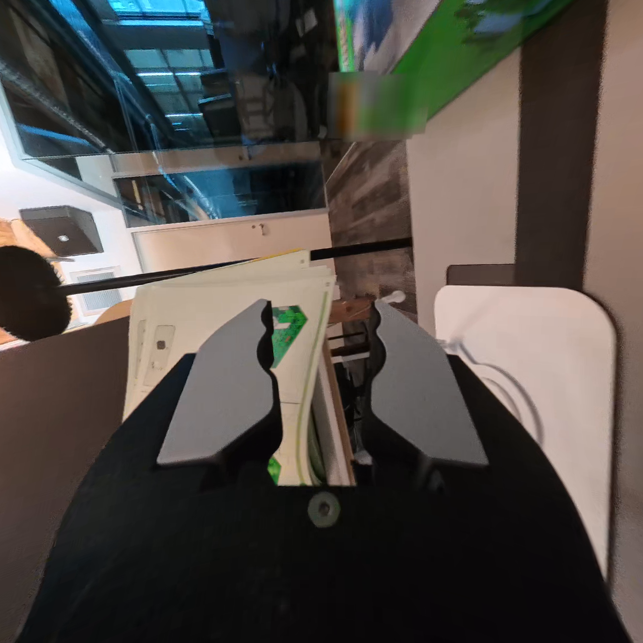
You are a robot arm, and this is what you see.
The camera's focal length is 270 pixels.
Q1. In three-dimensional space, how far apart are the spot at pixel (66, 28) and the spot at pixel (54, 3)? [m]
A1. I'd say 0.23m.

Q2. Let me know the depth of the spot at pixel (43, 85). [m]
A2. It's roughly 3.06m from the lens.

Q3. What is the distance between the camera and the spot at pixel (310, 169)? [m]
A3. Looks like 3.51m.

